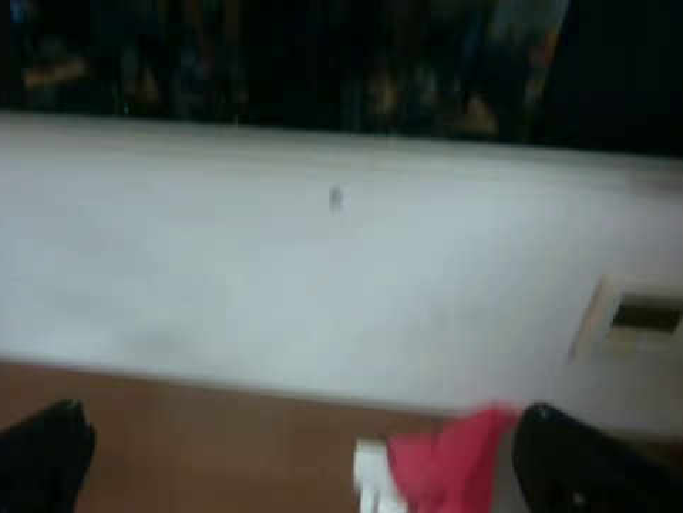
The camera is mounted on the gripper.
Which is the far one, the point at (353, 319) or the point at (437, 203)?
point at (353, 319)
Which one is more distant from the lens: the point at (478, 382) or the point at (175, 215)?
point at (478, 382)
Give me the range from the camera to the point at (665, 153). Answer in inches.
23.1
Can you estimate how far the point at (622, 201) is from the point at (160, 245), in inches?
22.5
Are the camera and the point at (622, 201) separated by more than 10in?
yes
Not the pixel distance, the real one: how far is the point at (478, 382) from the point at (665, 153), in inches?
15.0
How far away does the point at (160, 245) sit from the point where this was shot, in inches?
24.0
